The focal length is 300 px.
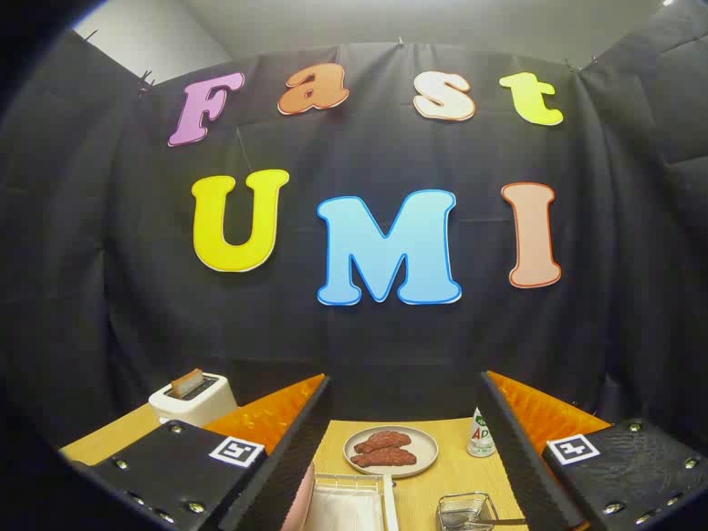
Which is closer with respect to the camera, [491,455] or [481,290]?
[491,455]

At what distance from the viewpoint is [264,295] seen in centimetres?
73.4

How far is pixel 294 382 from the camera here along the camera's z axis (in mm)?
717

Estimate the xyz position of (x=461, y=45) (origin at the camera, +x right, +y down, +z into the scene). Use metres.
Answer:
(0.316, -0.873, 0.701)

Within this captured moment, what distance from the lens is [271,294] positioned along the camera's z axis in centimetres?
73.1

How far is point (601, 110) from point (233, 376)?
1461mm

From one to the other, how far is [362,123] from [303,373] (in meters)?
0.758

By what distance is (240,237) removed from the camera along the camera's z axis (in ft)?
2.454

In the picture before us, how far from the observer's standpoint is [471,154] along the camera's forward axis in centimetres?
66.5

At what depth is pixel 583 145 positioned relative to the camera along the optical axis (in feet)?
2.040

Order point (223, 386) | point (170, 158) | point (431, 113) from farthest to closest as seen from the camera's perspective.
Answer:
point (170, 158)
point (431, 113)
point (223, 386)

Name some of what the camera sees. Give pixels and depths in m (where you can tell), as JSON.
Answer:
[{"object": "green cap", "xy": [482, 436], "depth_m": 0.434}, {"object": "white toaster", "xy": [192, 397], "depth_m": 0.495}, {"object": "light wooden table", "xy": [446, 484]}, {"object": "pale pink plate", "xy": [296, 503]}, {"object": "small metal mesh basket", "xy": [463, 520]}, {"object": "white wire dish rack", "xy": [350, 526]}]

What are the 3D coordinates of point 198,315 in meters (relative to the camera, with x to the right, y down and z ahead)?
(-0.446, 0.158, 0.755)

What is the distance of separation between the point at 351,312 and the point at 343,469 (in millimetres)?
414

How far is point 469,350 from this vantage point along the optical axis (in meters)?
0.644

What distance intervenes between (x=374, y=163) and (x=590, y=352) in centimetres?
84.9

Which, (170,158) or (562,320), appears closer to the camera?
(562,320)

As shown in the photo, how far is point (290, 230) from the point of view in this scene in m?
0.729
